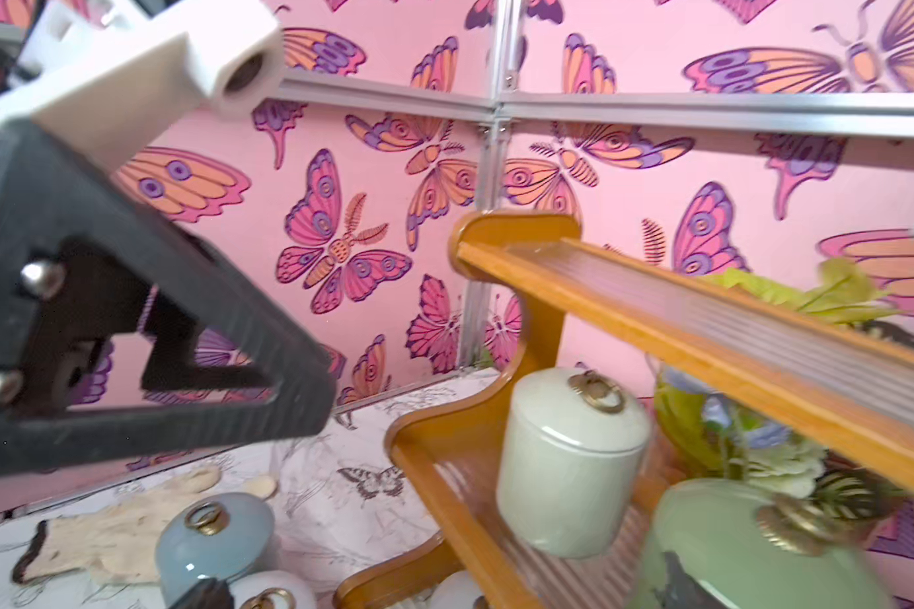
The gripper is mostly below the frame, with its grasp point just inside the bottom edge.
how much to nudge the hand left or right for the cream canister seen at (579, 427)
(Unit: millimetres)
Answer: 66 millimetres right
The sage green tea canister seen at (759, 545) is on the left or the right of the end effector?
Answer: Right
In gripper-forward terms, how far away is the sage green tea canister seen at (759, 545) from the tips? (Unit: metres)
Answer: ~0.052 metres
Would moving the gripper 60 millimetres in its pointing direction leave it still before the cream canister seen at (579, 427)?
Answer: Yep
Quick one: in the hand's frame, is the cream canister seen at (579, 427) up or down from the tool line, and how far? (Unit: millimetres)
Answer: 43 millimetres down
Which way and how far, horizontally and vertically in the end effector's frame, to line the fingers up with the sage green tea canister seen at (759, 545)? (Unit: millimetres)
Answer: 113 millimetres right / 42 millimetres down
